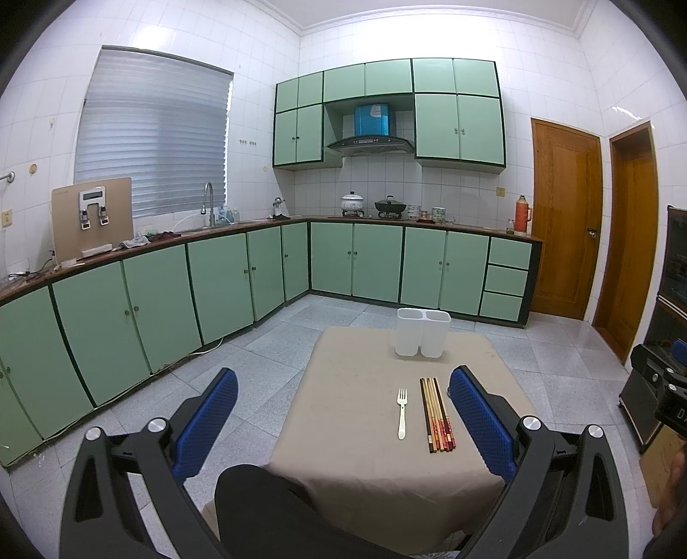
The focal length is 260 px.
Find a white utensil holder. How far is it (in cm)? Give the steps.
Position in the image: (423, 330)
Edges: (421, 354), (424, 310)
Apparent span = √((424 - 421)² + (354 - 310)²) = 44 px
Real span ≈ 12.8 cm
Depth = focal length × real span / apparent span = 260 × 12.8 / 44 = 75.6 cm
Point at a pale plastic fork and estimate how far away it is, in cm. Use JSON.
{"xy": [402, 398], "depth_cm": 55.6}
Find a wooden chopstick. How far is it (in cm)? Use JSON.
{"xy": [428, 420], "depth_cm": 48.4}
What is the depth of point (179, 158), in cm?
159.1
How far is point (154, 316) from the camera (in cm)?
119.5
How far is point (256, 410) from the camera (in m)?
1.133
